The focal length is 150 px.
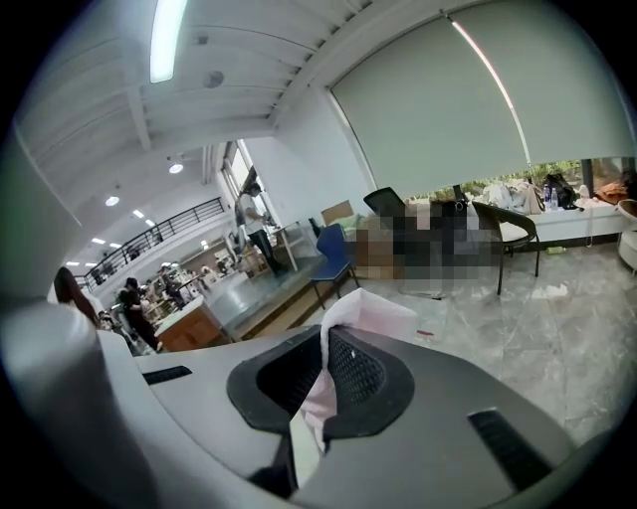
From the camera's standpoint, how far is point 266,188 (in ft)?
10.32

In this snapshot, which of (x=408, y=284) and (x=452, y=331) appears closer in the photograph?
(x=452, y=331)

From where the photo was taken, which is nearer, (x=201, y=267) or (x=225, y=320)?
(x=225, y=320)

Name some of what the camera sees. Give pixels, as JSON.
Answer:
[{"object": "ceiling strip lamp", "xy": [164, 41]}]

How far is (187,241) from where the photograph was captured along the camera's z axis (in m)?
4.96

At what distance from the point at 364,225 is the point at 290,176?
1.75 meters

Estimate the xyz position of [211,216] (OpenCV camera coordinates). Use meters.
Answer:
(-5.114, -1.770, 5.701)

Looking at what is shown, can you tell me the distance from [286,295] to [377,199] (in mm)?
1574

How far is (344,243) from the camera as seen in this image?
1.53 meters

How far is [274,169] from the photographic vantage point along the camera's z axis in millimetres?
2649

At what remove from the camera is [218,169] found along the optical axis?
5.22 metres

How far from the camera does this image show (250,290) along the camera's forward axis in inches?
99.72

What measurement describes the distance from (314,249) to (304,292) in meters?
0.97

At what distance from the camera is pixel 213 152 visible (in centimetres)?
420.2

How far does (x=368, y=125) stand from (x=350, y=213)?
115.0 centimetres

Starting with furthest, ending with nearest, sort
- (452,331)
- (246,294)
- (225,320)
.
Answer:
1. (246,294)
2. (225,320)
3. (452,331)

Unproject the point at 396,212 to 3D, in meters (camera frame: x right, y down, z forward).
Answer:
(0.630, -0.384, 1.234)

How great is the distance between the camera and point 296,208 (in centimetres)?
277.5
